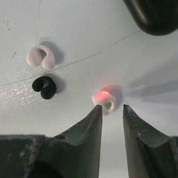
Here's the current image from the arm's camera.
<question>lateral offset of the black bud at pixel <44, 86> from the gripper fingers?</question>
<answer>Left by 73 millimetres</answer>
<question>Would moving the gripper 9 millimetres in its pointing direction leave it still before the black case at pixel <158, 15>?</question>
<answer>Yes</answer>
<question>Find the depth of the black bud at pixel <44, 86>.</question>
<answer>~171 millimetres</answer>
<question>What lateral offset separates the black case at pixel <158, 15> from the gripper's fingertips?</question>
<answer>Right by 30 millimetres</answer>
<question>From the wrist camera view, how far is the white earbud at pixel <104, 98> from the fingertips?</question>
<answer>~14 millimetres</answer>
